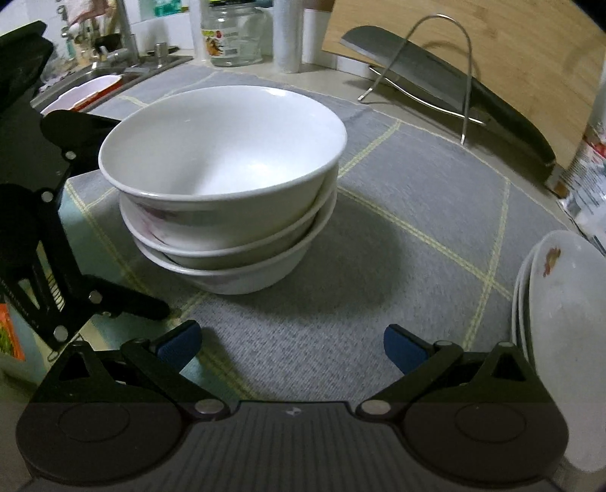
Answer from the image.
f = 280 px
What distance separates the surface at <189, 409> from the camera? 2.1in
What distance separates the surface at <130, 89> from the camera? 14.6in
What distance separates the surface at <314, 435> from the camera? 1.8in
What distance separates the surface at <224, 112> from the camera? 5.8in
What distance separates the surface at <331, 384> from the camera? 5.4in
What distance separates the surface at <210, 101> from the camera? 5.6in
